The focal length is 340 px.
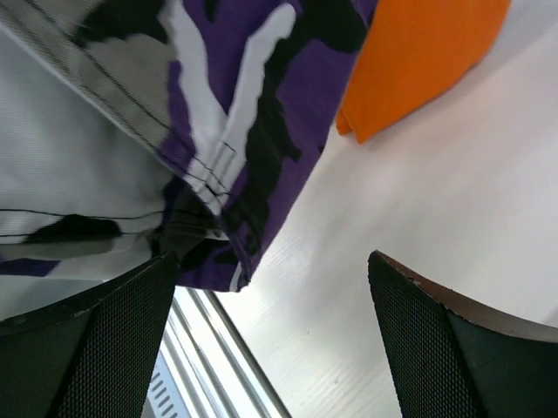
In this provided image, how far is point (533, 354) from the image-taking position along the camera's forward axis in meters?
0.054

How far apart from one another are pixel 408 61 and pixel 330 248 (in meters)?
0.226

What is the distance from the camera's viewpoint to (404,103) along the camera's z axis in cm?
41.3

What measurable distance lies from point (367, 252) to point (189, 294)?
0.239 m

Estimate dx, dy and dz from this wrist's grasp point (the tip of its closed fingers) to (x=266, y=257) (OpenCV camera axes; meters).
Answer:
(-0.012, 0.038, 0.292)

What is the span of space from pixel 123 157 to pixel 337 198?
1.083 feet

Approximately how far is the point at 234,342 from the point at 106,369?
33.7 centimetres

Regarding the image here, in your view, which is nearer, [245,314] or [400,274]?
[400,274]

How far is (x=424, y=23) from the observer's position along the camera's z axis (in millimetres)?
338

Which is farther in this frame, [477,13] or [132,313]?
[477,13]

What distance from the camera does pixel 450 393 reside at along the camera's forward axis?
0.079 m

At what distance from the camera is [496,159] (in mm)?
385

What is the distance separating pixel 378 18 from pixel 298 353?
344 millimetres

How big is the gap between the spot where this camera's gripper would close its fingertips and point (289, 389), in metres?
0.268

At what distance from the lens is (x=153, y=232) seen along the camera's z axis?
180 millimetres

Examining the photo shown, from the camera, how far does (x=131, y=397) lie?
102 mm

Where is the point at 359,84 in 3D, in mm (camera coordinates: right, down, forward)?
(84, -133, 354)

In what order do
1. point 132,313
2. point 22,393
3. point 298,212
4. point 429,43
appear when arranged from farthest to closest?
1. point 298,212
2. point 429,43
3. point 132,313
4. point 22,393

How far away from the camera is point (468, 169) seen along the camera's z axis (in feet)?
1.286

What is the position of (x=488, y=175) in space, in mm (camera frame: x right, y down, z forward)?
(236, -41, 380)

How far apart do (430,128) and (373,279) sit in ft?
1.175

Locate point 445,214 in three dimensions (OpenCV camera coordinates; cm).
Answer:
(18.6, 0.3, 37.9)

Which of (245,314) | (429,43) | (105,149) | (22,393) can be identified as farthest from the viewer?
(245,314)

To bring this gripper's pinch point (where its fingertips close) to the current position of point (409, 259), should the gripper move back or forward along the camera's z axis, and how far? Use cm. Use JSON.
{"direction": "forward", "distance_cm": 22.3}

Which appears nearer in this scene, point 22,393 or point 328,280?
point 22,393

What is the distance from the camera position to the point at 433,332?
0.288 feet

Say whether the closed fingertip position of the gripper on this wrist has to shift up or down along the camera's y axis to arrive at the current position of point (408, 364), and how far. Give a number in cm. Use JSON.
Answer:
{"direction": "down", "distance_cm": 2.7}
